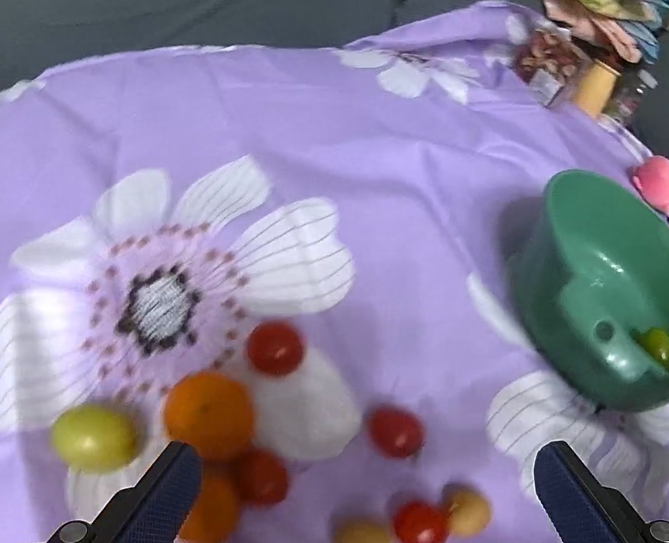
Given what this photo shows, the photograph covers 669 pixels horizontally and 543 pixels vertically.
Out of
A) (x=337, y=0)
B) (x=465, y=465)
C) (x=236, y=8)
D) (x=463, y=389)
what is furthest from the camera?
(x=337, y=0)

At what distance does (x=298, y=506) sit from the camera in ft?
0.595

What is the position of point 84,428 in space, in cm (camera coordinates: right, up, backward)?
(-11.7, -6.7, -15.7)

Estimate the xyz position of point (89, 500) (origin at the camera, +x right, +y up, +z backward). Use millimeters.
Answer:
(-122, -104, -153)

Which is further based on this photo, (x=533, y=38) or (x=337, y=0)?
(x=533, y=38)

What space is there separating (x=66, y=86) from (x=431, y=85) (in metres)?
0.423

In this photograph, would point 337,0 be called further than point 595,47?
No

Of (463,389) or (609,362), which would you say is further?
(463,389)

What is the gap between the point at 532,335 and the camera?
260mm

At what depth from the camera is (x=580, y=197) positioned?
1.023 ft

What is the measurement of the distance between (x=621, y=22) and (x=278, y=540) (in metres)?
0.936

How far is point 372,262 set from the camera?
26.4 cm

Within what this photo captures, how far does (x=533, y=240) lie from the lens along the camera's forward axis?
0.261 meters

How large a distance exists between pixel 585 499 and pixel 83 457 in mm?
196

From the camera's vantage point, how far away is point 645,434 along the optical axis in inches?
9.31

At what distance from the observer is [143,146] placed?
314 mm

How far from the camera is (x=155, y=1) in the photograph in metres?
0.417

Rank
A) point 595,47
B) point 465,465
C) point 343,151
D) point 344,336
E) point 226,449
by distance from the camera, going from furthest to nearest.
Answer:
point 595,47
point 343,151
point 344,336
point 465,465
point 226,449

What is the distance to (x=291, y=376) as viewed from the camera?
0.227 metres

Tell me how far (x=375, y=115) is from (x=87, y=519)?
0.411 m

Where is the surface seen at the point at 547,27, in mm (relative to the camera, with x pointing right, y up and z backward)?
(329, 413, -530)

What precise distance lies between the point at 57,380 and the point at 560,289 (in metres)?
0.284

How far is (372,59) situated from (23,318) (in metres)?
0.489
